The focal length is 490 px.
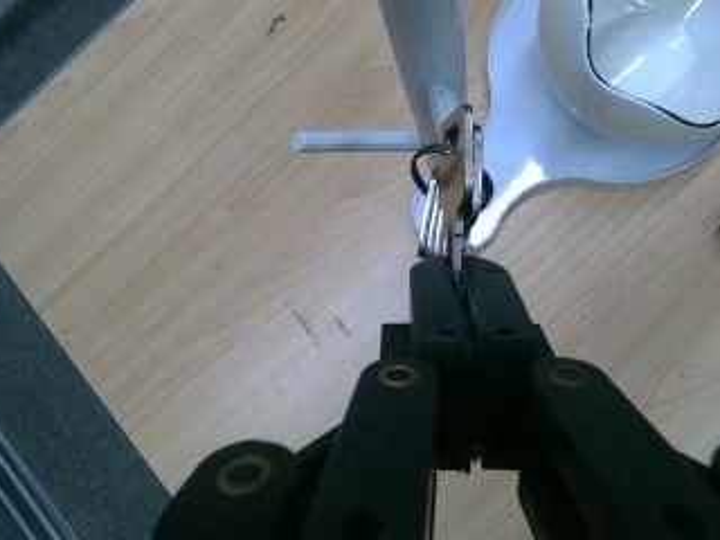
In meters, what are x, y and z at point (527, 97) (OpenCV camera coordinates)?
(0.111, -0.114, 0.313)

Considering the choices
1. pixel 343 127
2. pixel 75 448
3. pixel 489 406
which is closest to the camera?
pixel 489 406

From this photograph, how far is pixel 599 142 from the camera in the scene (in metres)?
0.299

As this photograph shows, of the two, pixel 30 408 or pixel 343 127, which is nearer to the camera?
pixel 343 127

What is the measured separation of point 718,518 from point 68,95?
472 millimetres

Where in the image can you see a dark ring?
(415, 169)

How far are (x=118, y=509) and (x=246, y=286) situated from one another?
3.093 ft

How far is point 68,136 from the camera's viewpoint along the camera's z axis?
399mm

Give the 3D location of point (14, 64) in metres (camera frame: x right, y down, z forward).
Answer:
(-0.794, -0.477, 1.203)

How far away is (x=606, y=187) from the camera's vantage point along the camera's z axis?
1.000 feet

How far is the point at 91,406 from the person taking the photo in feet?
3.557

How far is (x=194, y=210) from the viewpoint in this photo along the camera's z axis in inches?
14.57

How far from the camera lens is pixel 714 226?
29.1 centimetres

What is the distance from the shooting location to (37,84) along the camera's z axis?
1.184 meters

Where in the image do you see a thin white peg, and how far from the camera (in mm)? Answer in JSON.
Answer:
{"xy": [354, 140], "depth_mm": 199}

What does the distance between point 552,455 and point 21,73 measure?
146.9 cm

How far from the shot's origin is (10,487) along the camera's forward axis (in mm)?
1111

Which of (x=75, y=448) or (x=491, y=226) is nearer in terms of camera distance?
(x=491, y=226)

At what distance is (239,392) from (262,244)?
4.13 inches
